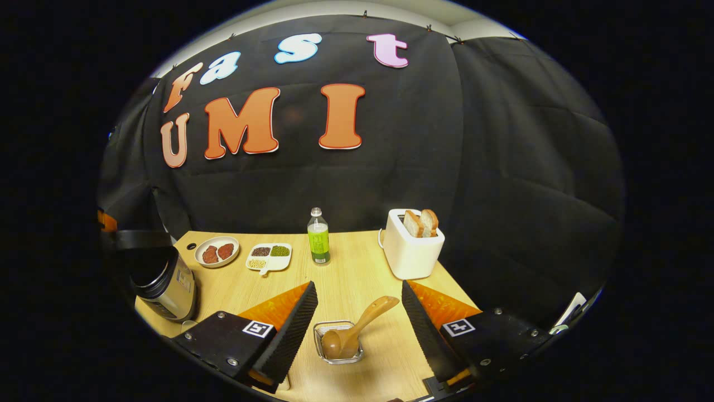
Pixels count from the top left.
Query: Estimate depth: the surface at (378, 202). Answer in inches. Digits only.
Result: 30.3
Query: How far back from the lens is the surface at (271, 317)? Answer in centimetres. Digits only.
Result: 7.6
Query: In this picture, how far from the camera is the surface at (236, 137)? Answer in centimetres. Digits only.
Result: 53.9
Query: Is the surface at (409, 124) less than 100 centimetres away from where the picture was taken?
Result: Yes.
